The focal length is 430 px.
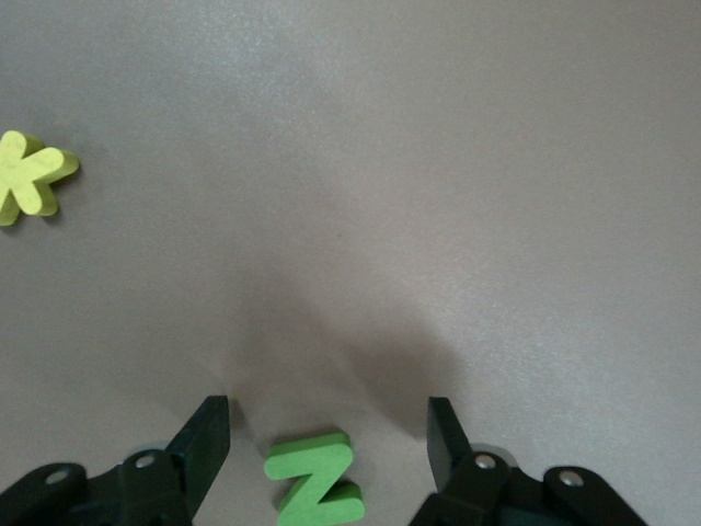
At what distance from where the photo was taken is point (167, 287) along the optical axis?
0.151m

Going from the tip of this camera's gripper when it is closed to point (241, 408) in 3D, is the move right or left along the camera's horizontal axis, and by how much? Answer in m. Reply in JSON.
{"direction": "left", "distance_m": 0.031}

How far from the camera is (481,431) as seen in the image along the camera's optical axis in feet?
0.505

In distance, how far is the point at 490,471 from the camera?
10.6 centimetres

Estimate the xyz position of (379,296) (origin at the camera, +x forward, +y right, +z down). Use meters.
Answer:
(0.151, 0.009, 0.010)

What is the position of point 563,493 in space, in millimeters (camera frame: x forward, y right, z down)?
(96, 48, 52)

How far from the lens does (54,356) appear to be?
15.3 cm

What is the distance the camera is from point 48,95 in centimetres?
14.6

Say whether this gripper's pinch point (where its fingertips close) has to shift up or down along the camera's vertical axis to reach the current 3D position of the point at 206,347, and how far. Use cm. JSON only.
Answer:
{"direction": "up", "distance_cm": 3.3}

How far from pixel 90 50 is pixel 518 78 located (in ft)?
0.485

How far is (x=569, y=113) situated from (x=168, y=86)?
139 mm

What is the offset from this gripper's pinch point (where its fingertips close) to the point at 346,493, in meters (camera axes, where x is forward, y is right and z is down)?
(-0.014, 0.008, 0.018)

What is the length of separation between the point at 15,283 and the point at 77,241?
0.027m

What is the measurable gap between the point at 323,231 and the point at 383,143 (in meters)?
0.037

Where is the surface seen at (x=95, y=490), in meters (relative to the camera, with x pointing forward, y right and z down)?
(0.105, -0.064, 0.056)

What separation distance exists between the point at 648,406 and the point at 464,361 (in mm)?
70

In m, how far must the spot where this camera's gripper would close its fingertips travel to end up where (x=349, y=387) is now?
0.024

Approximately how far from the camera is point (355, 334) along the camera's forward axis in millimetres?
152

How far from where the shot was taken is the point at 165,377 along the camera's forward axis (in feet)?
0.502

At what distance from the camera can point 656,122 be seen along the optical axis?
14.6 cm

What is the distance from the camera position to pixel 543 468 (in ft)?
0.509

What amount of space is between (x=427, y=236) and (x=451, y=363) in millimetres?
46
